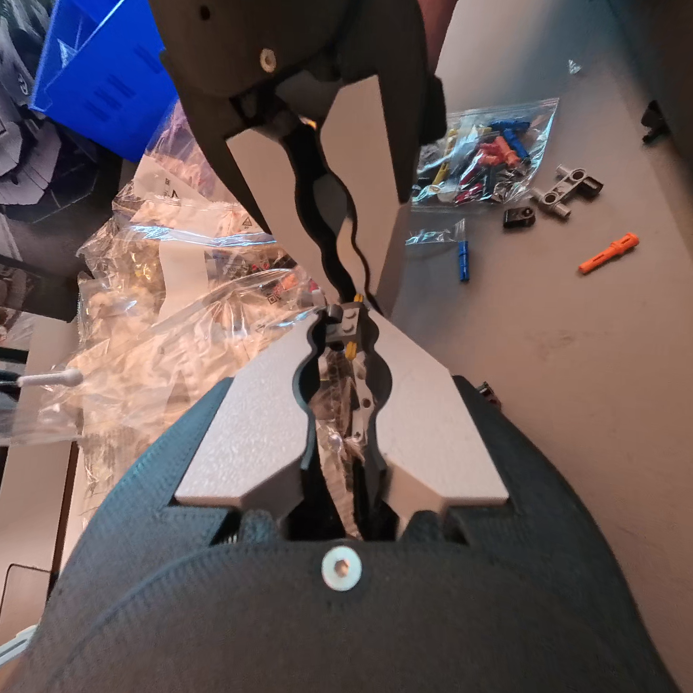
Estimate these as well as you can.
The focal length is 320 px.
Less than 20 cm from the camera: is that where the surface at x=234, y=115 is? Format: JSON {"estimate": true}
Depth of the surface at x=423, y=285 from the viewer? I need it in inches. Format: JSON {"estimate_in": 7.8}
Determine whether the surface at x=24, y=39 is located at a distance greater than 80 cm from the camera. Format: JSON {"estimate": false}
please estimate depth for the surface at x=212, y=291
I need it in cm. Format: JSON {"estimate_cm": 25.1}
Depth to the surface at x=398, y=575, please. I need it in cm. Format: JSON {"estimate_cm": 4.8}
